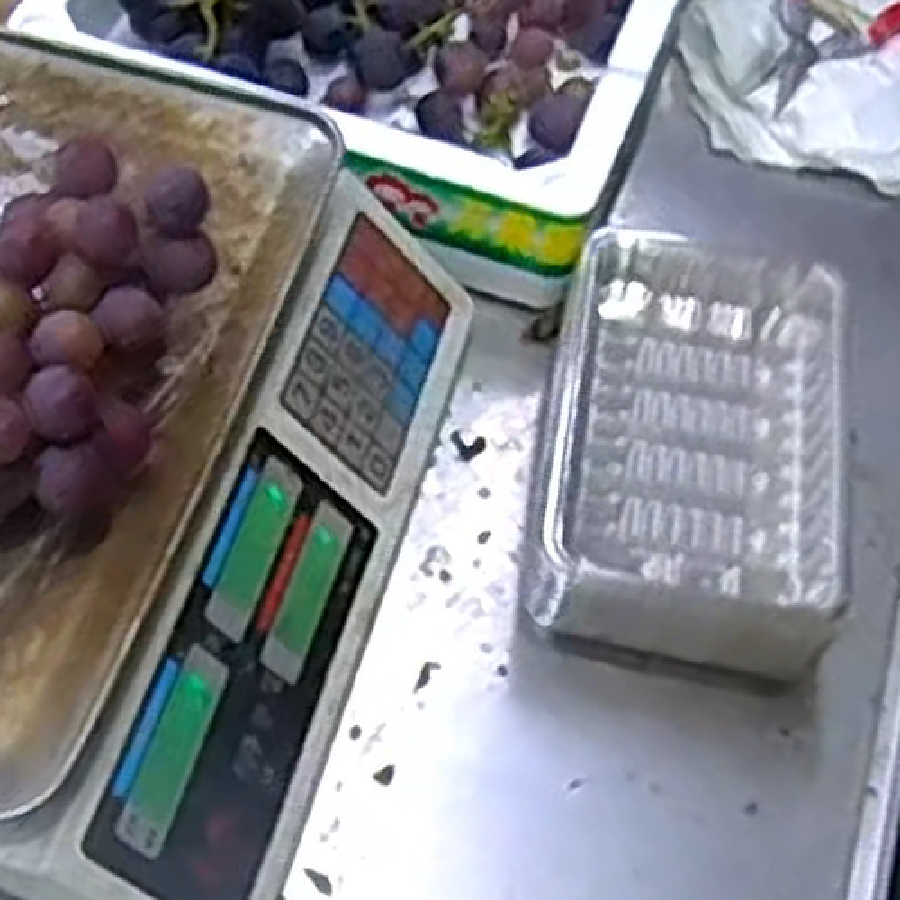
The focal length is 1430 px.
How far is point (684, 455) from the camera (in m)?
0.579
